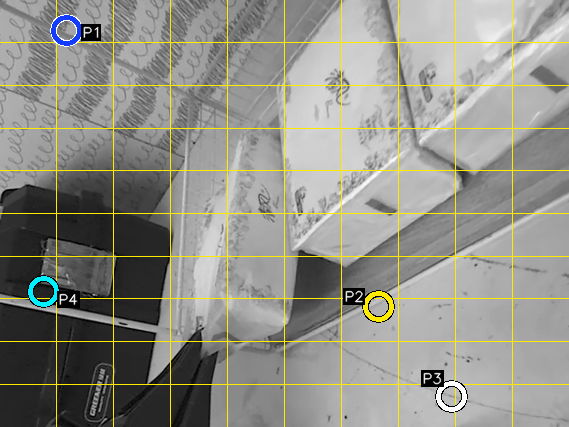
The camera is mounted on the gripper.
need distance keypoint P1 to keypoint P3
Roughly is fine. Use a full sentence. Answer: Taking depth into account, keypoint P1 and keypoint P3 are 53 centimetres apart.
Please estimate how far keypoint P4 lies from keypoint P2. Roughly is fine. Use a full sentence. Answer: The straight-line distance between keypoint P4 and keypoint P2 is 39 centimetres.
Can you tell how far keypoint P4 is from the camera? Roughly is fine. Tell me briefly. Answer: The camera is separated from keypoint P4 by 56 centimetres.
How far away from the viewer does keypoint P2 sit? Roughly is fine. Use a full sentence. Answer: The picture puts keypoint P2 at a depth of 32 centimetres.
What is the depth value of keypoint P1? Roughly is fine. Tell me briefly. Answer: The camera depth at keypoint P1 is 59 centimetres.
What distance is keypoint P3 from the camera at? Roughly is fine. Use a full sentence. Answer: The distance from the camera to keypoint P3 is 26 centimetres.
